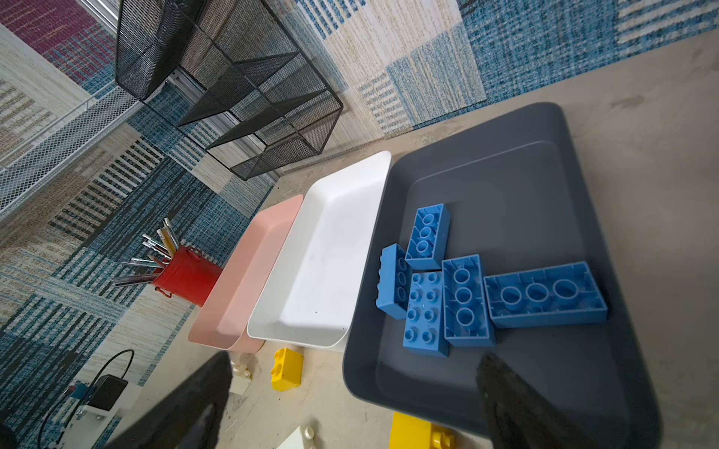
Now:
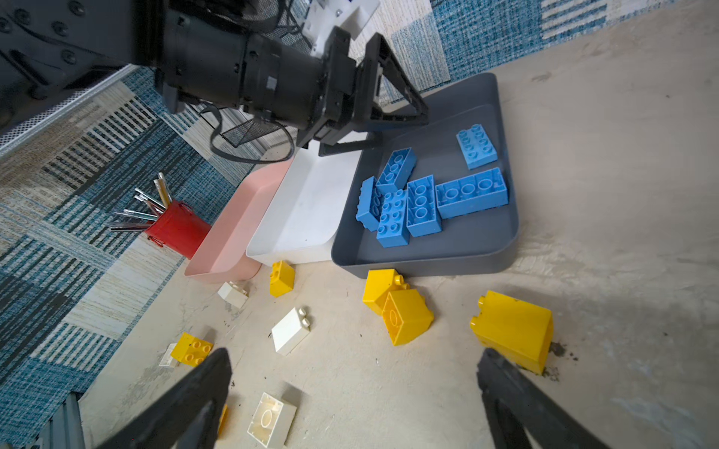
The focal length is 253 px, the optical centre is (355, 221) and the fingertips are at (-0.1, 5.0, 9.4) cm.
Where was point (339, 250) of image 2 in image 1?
[353, 359]
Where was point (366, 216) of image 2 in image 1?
[390, 306]
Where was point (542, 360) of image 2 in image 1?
out of view
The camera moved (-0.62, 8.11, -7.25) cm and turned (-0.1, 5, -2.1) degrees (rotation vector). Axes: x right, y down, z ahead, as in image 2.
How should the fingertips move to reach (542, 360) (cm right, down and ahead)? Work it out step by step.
Match in image 1: out of view, so can't triangulate
Estimated depth ≈ 15.7 cm
Right of the camera ≈ 11.6 cm
Down from the camera ≈ 8.1 cm
From the fingertips = (right, down, depth) − fingertips = (11.6, 8.1, 15.7) − (-0.1, 5.0, 9.4) = (11.7, 3.1, 6.3) cm
Is that point where the fingertips would close? no
